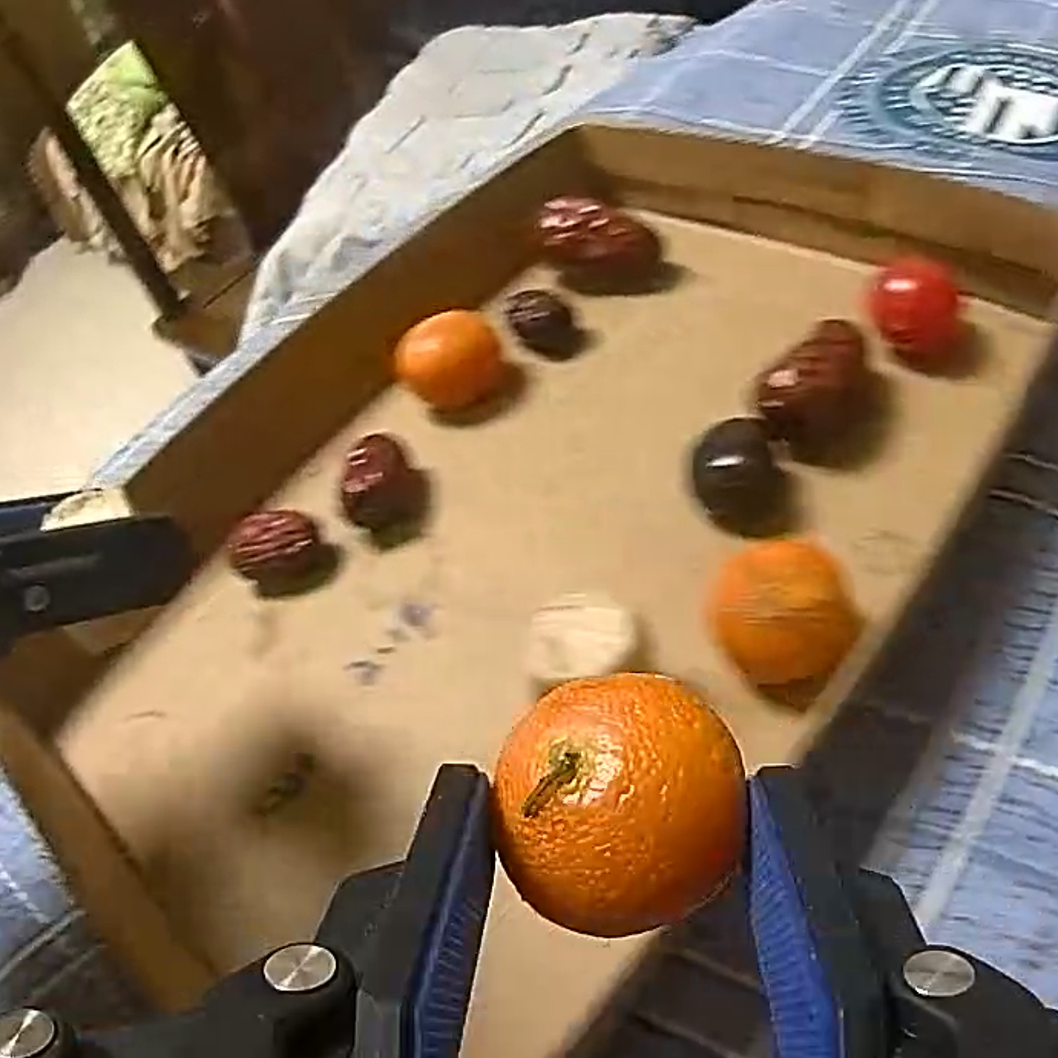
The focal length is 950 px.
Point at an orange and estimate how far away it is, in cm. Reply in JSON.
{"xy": [623, 781], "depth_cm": 10.7}
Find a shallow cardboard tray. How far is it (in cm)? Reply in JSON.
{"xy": [247, 753], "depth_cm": 22.4}
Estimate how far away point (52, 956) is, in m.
0.19
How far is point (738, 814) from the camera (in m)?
0.11
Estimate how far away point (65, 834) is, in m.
0.19
